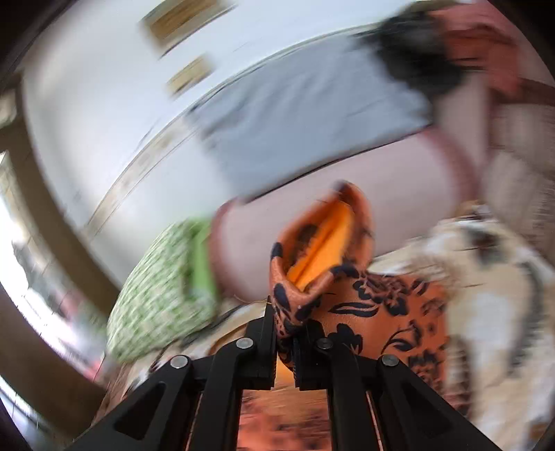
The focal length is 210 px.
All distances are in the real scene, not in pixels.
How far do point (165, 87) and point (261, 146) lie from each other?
0.466m

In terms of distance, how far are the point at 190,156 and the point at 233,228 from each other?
0.350 meters

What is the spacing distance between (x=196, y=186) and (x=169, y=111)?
1.024 feet

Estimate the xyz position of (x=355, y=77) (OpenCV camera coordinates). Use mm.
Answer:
(198, -444, 416)

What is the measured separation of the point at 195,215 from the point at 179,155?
0.248 metres

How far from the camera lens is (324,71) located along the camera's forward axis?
0.422m

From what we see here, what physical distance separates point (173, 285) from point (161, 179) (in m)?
0.463

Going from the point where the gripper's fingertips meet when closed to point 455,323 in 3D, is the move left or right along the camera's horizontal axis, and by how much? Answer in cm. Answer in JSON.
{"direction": "right", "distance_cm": 27.9}

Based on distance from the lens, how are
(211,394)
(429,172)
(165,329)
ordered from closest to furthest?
(211,394), (429,172), (165,329)

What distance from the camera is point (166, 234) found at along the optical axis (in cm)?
64.8

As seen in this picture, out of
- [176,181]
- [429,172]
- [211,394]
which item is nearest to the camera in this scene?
[211,394]

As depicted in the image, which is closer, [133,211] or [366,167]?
[366,167]

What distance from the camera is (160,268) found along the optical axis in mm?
544

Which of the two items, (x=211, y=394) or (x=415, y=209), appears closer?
(x=211, y=394)

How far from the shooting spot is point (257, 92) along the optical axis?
46.9 centimetres

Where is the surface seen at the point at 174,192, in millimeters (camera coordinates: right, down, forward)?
(-419, -200, 749)

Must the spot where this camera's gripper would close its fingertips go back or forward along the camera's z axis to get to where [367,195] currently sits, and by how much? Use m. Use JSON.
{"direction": "forward", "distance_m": 0.322}

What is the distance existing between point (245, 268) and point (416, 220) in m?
0.445

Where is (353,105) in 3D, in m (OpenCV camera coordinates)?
(0.188, -0.358, 0.446)

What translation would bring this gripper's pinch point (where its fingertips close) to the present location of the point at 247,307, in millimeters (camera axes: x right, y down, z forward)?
(-94, 138, 428)

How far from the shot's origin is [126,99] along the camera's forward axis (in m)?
0.526

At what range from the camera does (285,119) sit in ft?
1.607

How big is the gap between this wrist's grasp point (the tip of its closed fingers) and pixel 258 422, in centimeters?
30.4

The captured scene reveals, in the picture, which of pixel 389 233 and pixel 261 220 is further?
pixel 261 220

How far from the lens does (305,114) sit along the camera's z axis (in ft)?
1.565

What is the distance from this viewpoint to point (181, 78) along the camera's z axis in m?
0.507

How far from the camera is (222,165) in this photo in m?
0.571
